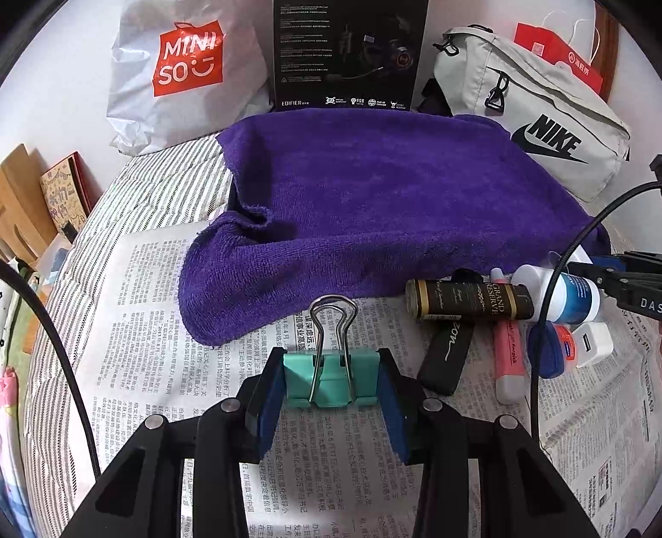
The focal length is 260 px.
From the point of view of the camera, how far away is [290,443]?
9.6cm

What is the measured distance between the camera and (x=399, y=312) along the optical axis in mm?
142

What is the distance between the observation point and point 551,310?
0.390 feet

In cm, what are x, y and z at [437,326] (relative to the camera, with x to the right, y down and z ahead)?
(5.8, 3.0, 13.0)

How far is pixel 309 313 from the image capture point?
13.3 centimetres

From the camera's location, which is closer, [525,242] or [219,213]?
[525,242]

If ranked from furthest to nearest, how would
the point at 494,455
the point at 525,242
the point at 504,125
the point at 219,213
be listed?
the point at 504,125 > the point at 219,213 > the point at 525,242 > the point at 494,455

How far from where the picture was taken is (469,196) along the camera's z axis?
21.3 centimetres

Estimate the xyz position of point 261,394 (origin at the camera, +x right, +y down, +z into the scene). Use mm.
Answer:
(-24, 42, 79)

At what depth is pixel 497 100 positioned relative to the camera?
25.7 centimetres

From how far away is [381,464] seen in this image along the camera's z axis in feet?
0.30

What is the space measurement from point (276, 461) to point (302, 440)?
1.6 centimetres

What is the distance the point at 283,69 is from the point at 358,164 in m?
0.21

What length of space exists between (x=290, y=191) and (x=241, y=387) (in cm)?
15.7

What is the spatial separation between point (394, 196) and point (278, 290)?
0.13 meters

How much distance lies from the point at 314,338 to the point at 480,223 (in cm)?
16.1

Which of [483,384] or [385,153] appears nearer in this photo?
[483,384]

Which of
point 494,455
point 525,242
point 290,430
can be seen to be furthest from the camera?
point 525,242

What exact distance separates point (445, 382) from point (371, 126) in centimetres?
26.5

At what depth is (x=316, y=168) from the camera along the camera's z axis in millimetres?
224

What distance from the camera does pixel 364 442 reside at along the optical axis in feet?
0.32

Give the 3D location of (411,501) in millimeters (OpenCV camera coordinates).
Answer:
(36, 101, 76)
